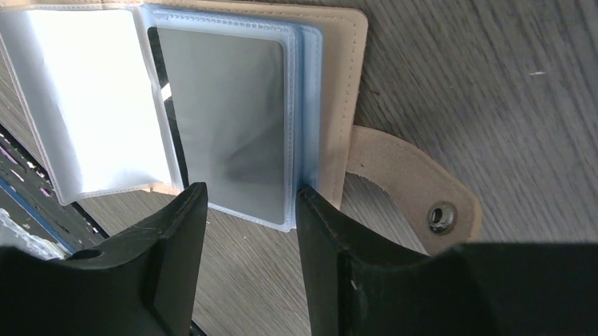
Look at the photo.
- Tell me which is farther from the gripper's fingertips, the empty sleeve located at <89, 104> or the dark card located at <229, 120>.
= empty sleeve
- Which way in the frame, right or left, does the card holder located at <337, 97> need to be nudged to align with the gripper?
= left
